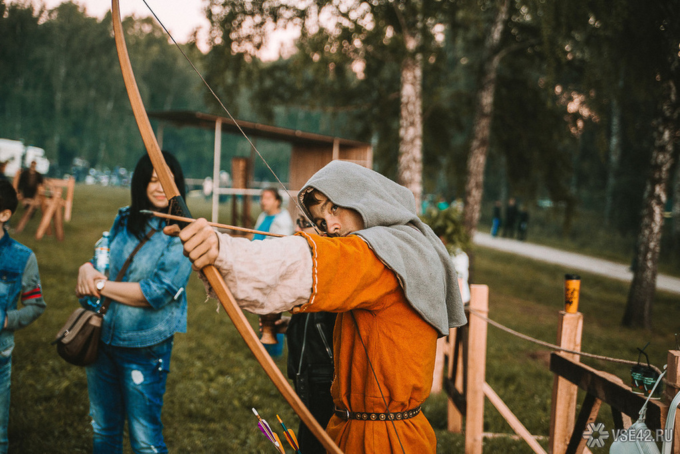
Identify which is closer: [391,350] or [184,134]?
[391,350]

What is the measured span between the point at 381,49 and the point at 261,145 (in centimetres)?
4046

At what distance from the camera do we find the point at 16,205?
7.98ft

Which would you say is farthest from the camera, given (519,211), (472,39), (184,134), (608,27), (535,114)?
(184,134)

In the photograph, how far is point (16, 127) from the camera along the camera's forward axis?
24.3 metres

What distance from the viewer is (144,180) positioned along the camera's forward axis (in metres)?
2.36

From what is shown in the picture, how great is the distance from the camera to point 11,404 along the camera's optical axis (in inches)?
146

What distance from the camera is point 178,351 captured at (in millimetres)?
5336

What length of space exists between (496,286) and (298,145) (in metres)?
7.22

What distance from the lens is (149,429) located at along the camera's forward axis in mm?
2227

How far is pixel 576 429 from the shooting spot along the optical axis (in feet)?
7.38

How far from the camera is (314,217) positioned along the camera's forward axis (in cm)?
154

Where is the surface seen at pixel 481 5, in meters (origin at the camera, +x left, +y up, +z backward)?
(-2.23, 3.49, -7.20)

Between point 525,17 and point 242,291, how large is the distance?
408 inches

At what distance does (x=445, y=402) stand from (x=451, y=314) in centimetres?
348

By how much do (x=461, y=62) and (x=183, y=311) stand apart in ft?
78.0

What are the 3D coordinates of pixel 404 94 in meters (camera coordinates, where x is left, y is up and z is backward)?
(-1.11, 2.28, -7.86)

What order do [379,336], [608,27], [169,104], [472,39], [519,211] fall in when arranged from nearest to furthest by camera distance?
[379,336], [608,27], [472,39], [519,211], [169,104]

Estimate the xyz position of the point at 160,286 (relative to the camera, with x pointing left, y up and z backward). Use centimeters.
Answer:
(87, -28, -220)

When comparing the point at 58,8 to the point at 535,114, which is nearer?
the point at 535,114

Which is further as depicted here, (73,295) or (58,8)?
(58,8)

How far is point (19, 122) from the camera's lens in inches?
984

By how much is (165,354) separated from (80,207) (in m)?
15.9
